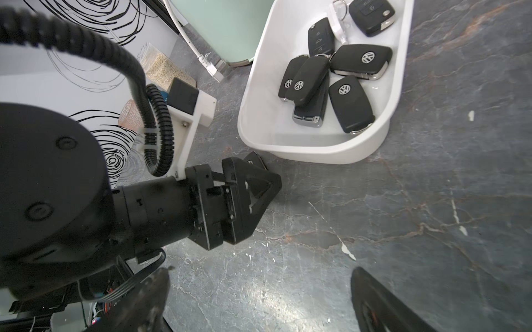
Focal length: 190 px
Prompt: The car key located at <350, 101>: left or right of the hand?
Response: Right.

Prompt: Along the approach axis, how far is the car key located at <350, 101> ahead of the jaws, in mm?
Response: 149 millimeters.

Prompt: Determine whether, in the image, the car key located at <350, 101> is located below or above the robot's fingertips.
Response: Above.

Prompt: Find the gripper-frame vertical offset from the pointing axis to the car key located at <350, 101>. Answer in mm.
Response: Up 55 millimeters.

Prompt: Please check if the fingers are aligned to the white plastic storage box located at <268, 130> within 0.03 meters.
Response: Yes.

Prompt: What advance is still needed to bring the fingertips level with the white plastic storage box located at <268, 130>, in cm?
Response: 19.3 centimeters.

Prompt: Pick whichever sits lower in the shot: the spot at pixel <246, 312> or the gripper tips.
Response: The spot at pixel <246, 312>.

